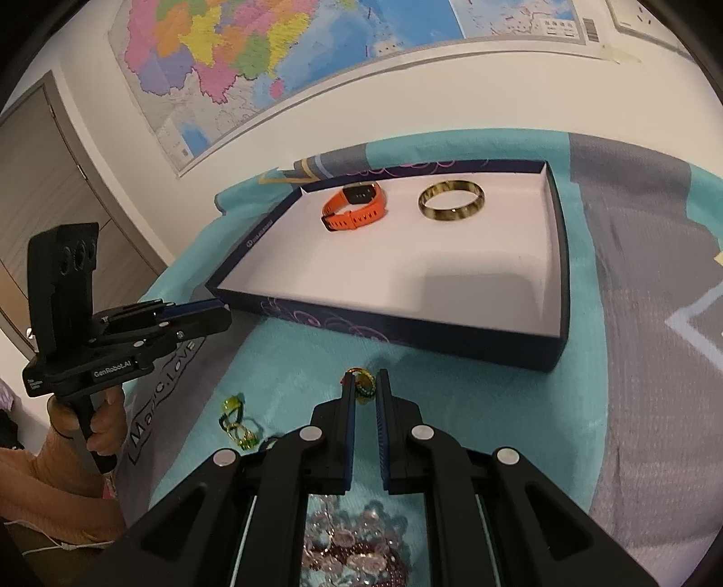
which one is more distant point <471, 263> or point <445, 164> I'd go with point <445, 164>.
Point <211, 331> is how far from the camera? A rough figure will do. Depth: 17 cm.
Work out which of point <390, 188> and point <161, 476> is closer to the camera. Point <161, 476>.
